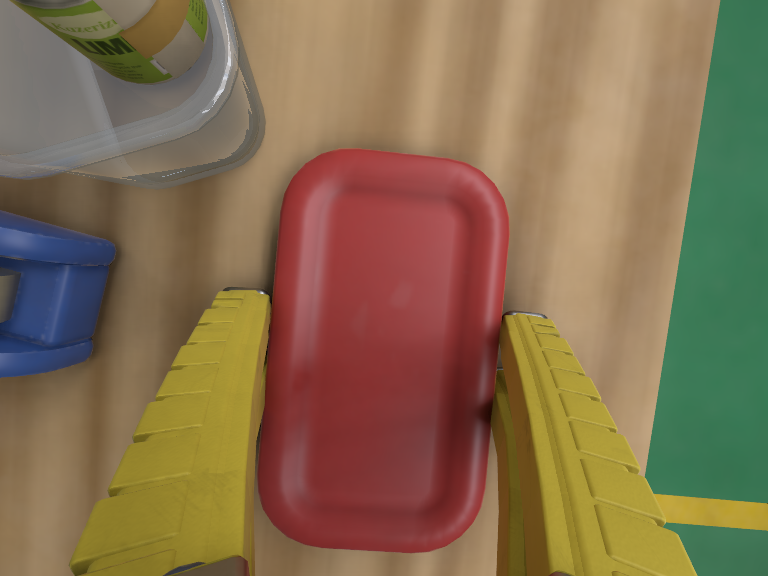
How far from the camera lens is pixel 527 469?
75mm

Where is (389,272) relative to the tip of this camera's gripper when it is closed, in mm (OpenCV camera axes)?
(2, -32, -9)

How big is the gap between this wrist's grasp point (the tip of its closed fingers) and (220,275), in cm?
8.4

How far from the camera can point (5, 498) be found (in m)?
0.15

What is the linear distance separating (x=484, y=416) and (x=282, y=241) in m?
0.11

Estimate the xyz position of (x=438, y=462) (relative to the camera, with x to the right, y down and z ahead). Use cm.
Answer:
(2.4, 7.6, 13.7)

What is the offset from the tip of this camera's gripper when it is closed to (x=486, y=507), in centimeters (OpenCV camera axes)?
(5.3, 8.7, 1.8)

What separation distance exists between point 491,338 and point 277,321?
0.294ft

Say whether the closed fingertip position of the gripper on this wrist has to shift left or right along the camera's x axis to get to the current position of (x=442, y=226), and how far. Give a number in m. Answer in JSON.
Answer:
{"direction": "right", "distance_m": 0.025}

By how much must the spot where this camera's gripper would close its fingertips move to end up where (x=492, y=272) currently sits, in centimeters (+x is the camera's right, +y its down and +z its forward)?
(4.6, -3.2, -1.1)

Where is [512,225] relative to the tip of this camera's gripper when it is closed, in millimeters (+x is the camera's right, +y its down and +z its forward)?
(63, -56, 9)

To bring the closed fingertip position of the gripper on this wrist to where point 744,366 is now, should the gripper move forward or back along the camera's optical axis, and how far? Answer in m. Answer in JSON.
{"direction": "forward", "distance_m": 0.782}

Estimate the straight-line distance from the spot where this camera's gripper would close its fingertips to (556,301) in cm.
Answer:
8.9

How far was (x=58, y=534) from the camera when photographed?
0.16 m

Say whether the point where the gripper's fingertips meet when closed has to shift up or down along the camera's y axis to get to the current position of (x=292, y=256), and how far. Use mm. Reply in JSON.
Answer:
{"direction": "up", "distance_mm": 39}

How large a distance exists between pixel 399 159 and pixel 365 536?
0.16 m

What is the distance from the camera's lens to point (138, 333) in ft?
0.49

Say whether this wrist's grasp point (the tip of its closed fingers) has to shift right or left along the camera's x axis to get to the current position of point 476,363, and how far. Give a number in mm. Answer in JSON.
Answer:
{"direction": "right", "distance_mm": 39}

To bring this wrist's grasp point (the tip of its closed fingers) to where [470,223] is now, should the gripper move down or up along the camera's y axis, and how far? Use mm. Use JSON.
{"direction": "up", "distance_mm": 54}

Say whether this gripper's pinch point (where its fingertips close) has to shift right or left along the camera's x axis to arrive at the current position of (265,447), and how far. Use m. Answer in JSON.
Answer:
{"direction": "left", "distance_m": 0.049}
